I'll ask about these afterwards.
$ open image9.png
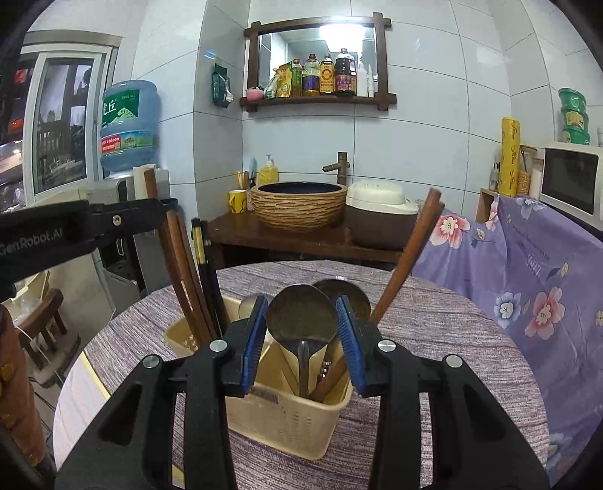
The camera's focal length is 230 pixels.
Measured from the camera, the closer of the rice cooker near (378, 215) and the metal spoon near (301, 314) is the metal spoon.
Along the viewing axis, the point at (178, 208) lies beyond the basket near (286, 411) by 79.1 centimeters.
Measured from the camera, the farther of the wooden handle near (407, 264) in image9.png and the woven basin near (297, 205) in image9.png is the woven basin.
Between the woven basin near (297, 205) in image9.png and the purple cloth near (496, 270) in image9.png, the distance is 73.6 centimeters.
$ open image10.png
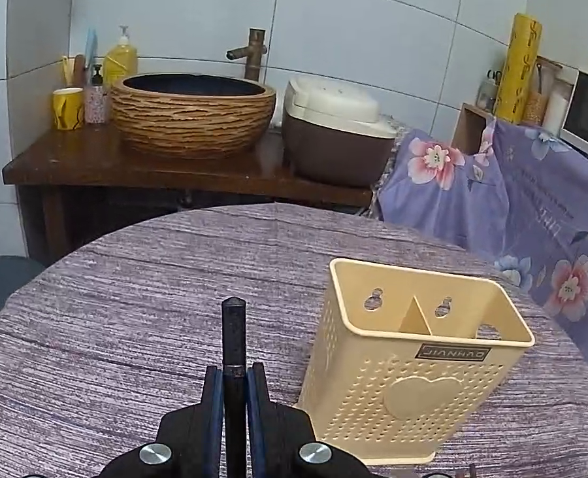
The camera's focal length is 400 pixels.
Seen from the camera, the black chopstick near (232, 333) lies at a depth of 11.3 centimeters.
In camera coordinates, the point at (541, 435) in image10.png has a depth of 34.1 centimeters.
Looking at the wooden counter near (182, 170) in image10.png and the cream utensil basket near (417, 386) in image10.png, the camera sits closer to the cream utensil basket.
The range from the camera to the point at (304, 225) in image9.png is 79.2 centimeters.
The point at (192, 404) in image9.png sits 5.0 centimeters from the camera.
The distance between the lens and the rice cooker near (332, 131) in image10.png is 74.4 centimeters.
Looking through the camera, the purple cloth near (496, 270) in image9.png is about 58.9 centimeters away.
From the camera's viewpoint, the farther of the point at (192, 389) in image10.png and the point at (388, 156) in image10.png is the point at (388, 156) in image10.png.
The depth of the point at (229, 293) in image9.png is 46.3 centimeters.
